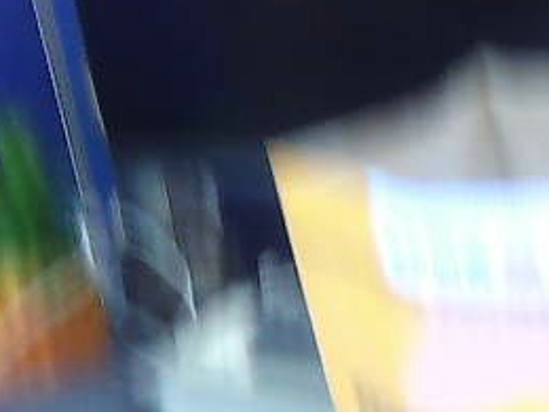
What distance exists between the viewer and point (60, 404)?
710mm

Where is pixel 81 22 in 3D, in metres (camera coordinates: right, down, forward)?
(-0.136, -0.131, 0.735)

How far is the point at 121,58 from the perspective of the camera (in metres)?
0.725

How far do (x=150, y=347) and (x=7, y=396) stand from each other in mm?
115

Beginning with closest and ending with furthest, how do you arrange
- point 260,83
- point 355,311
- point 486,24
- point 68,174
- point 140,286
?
point 355,311
point 486,24
point 260,83
point 140,286
point 68,174

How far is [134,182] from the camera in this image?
0.815 metres

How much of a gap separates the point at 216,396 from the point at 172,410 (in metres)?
0.034

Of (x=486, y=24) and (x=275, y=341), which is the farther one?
(x=275, y=341)

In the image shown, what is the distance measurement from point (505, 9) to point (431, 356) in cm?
36.4

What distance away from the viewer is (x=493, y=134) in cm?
30.9

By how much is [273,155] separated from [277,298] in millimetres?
156

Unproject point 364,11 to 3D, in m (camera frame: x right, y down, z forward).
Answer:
(0.055, -0.119, 0.596)

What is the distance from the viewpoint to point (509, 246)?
193mm

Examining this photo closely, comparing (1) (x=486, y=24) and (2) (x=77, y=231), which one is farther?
(2) (x=77, y=231)

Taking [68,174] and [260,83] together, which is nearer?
[260,83]

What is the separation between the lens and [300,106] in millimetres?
647

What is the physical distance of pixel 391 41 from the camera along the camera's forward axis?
59.1 centimetres

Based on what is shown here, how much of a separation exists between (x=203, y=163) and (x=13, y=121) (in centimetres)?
14.7

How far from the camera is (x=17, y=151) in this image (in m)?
0.747

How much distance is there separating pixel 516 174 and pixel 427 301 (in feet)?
0.359

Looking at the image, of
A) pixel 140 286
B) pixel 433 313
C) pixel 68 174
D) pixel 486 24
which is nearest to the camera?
pixel 433 313

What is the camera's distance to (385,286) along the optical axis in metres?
0.227

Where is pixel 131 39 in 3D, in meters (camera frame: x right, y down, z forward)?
(-0.098, -0.117, 0.714)
